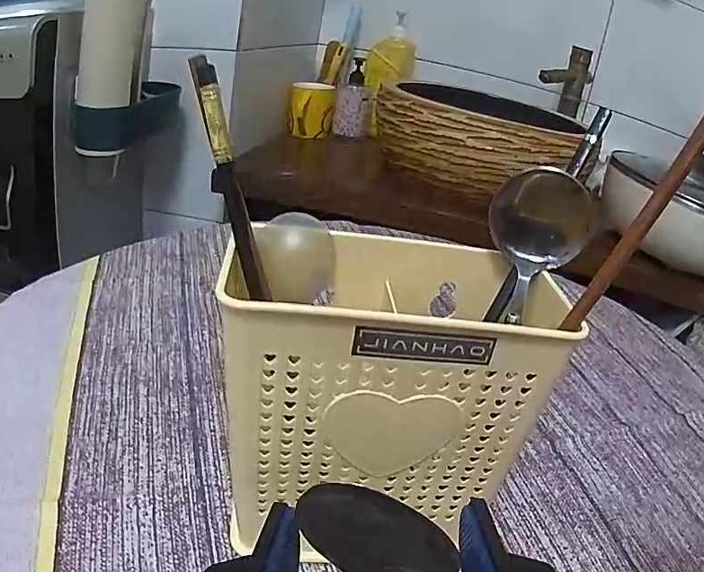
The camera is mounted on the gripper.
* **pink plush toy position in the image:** no pink plush toy in this image
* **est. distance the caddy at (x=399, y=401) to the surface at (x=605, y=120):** 176 millimeters
